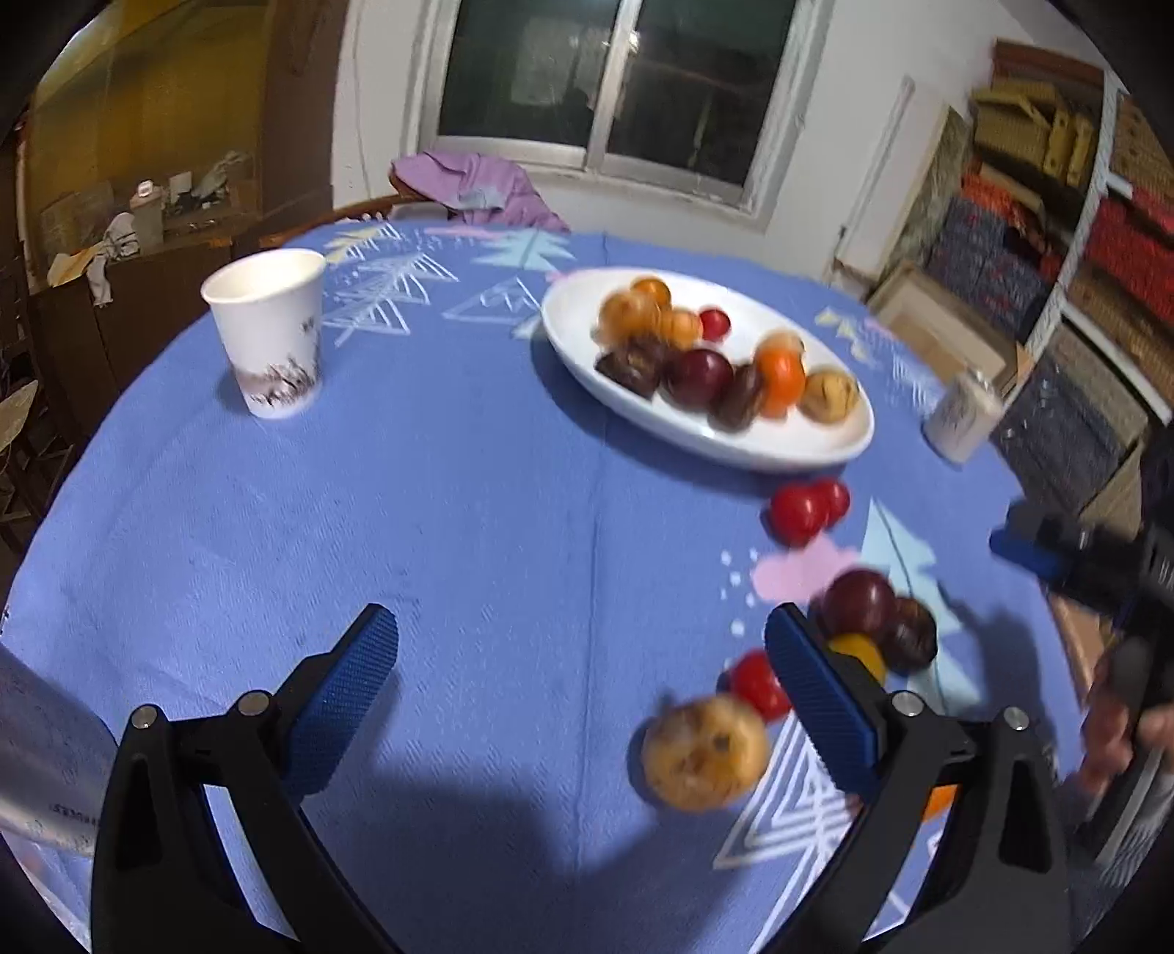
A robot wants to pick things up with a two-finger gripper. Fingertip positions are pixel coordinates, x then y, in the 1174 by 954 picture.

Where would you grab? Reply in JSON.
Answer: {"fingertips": [[661, 686], [722, 833]]}

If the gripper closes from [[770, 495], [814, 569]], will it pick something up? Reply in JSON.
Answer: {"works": false, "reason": "blocked"}

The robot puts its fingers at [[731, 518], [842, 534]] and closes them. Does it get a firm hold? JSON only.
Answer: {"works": true}

